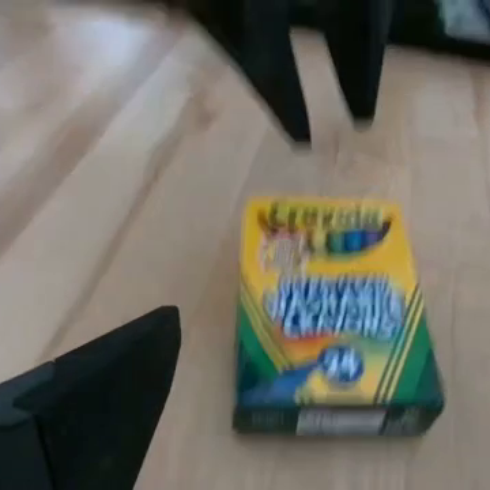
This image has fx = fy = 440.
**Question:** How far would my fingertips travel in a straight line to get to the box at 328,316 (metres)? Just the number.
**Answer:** 0.052

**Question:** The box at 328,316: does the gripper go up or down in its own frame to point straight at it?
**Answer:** down

